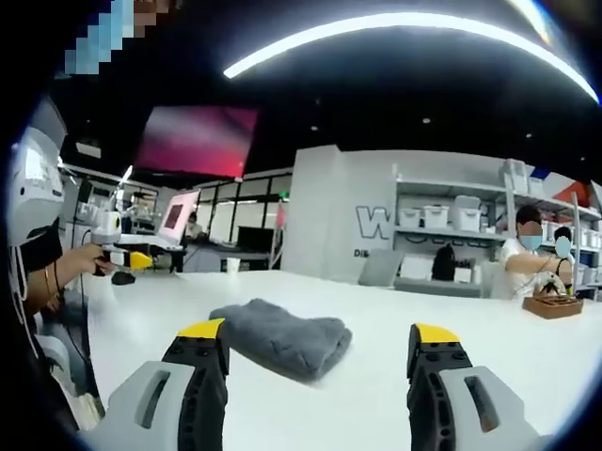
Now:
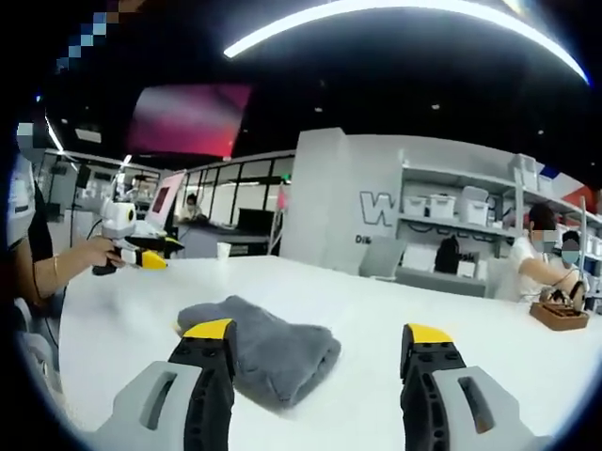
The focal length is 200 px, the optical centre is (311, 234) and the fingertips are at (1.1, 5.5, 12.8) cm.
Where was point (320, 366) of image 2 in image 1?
[337, 348]
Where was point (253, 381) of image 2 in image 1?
[286, 358]
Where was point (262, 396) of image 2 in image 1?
[293, 370]
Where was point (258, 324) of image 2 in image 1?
[280, 319]
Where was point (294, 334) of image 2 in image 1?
[314, 324]
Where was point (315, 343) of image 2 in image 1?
[332, 329]
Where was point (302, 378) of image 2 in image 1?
[325, 354]
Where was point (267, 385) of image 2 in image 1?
[299, 360]
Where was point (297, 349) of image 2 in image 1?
[318, 334]
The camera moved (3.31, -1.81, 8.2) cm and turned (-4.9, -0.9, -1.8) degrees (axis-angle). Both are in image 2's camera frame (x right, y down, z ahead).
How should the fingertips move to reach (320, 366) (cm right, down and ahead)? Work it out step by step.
Same point in image 1: (337, 348)
Lens distortion: too large to triangulate
Estimated depth ≈ 26.3 cm
Right of the camera ≈ 1.4 cm
Down from the camera ≈ 20.8 cm
Offset = (right, down, depth) - fingertips = (1.4, 20.8, 26.3) - (1.1, 5.5, 12.8) = (0.3, 15.3, 13.5) cm
Between the fingers? no
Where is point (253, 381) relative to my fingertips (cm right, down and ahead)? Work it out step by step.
Same point in image 1: (286, 358)
Lens distortion: too large to triangulate
Estimated depth ≈ 19.4 cm
Right of the camera ≈ -7.4 cm
Down from the camera ≈ 18.7 cm
Offset = (right, down, depth) - fingertips = (-7.4, 18.7, 19.4) - (1.1, 5.5, 12.8) = (-8.5, 13.2, 6.6) cm
Between the fingers? no
